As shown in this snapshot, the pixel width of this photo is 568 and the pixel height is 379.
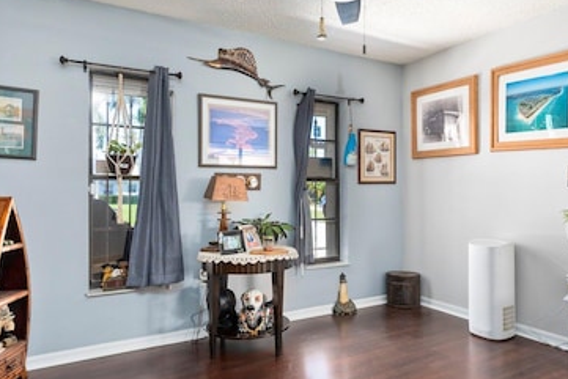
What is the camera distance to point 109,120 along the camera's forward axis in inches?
140

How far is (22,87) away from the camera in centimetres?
322

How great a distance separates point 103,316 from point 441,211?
321 centimetres

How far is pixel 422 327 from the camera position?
12.6 feet

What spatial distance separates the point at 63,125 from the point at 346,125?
259cm

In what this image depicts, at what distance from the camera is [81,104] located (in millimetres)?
3386

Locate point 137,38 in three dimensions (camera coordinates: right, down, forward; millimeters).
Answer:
(-1133, -1191, 3570)

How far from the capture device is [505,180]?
3737 mm

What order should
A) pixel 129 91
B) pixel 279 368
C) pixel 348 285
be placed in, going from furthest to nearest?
pixel 348 285, pixel 129 91, pixel 279 368

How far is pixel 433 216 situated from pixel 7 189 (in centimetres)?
370

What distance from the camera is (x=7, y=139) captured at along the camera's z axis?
318cm

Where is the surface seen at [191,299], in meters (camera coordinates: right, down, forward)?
(-0.76, 0.92, 3.75)

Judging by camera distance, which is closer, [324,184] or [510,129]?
[510,129]

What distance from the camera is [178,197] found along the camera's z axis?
3.70 meters

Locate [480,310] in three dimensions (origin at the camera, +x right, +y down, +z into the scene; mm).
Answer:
(1656, 1014, 3536)

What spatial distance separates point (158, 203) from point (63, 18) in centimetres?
150

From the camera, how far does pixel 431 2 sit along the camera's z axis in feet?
10.6

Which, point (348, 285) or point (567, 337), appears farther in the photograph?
point (348, 285)

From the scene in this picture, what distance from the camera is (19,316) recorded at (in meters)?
3.09

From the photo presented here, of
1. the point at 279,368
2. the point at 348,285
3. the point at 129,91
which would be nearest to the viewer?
the point at 279,368

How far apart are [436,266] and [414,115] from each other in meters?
1.64

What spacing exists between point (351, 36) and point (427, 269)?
2.51 metres

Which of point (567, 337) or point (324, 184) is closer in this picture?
point (567, 337)
